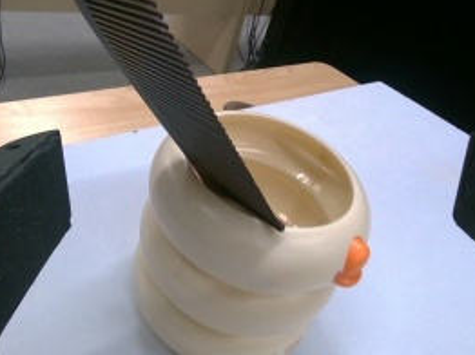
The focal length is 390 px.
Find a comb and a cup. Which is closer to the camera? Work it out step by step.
Comb: at (153, 73), depth ≈ 10.7 cm
Cup: at (252, 274), depth ≈ 14.8 cm
Comparison: 10.7 < 14.8
Answer: comb
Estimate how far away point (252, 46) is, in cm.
192.0
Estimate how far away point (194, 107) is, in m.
0.109
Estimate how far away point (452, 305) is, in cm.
26.3
